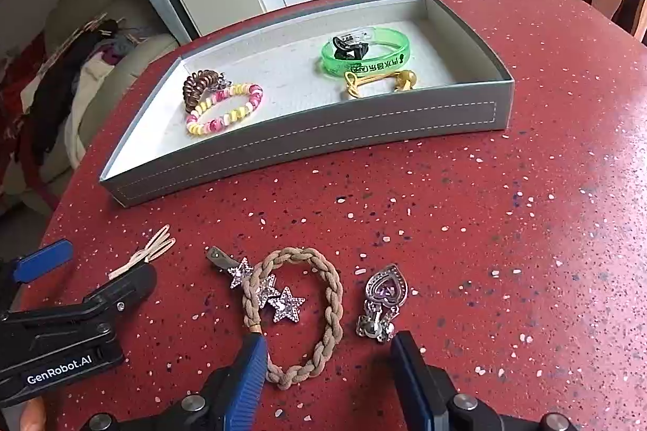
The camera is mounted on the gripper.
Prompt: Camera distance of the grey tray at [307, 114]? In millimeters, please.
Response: 163 mm.

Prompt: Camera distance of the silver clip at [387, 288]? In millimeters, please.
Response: 137 mm.

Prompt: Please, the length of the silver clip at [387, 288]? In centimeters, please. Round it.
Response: 3 cm.

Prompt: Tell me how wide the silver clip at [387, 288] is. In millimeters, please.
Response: 15 mm.

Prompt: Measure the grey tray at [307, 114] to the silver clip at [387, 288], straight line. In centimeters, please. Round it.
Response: 10 cm.

